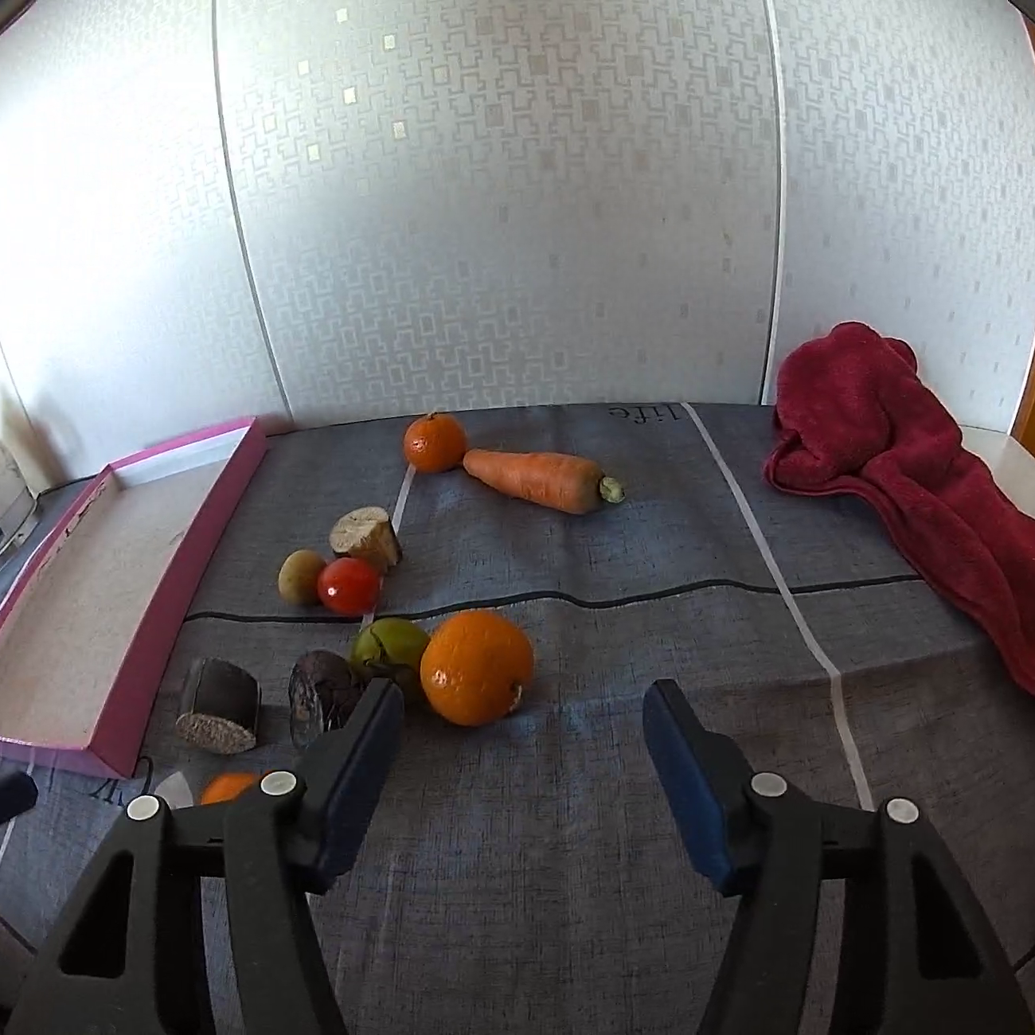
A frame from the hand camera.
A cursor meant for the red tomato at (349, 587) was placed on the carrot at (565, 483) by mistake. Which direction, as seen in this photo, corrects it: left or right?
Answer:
Left.
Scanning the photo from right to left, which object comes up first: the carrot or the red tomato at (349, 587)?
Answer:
The carrot.
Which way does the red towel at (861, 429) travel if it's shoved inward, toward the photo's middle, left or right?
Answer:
Left.
